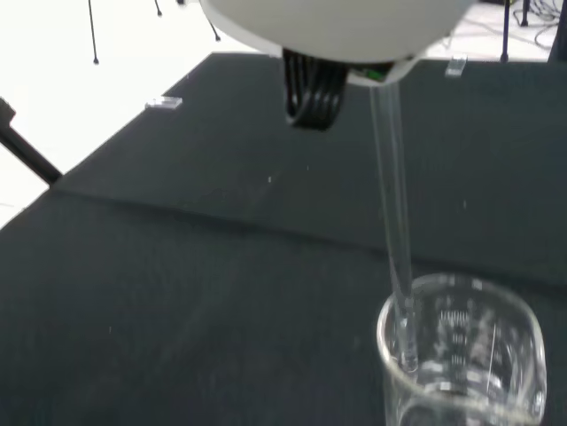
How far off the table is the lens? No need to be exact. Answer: around 29 cm
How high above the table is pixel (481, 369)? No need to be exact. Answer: around 4 cm
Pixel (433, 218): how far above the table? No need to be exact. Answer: around 0 cm
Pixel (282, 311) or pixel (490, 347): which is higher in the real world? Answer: pixel (490, 347)
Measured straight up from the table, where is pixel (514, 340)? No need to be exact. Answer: around 8 cm
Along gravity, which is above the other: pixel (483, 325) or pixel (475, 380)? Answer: pixel (483, 325)
